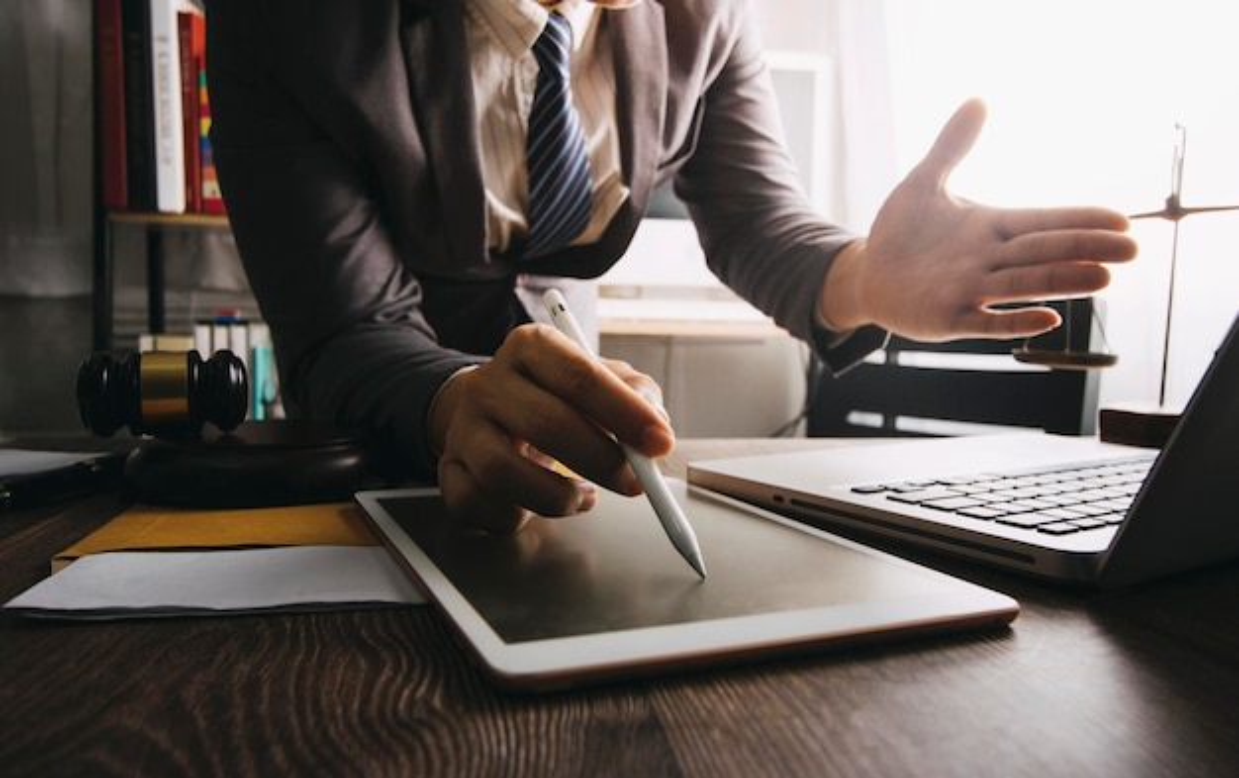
Question: Report the point-to-point distance between the laptop keyboard at pixel (1034,495) and the digital tablet at pixel (654,592).
Answer: roughly 23.3cm

Question: Of the two, the scale stand and the digital tablet, which is closest to the camera?
Answer: the digital tablet

Question: In three-dimensional space, how far apart are the scale stand at pixel (1158,414) and the white stylus pen at pixel (634,456)?
Answer: roughly 46.1cm

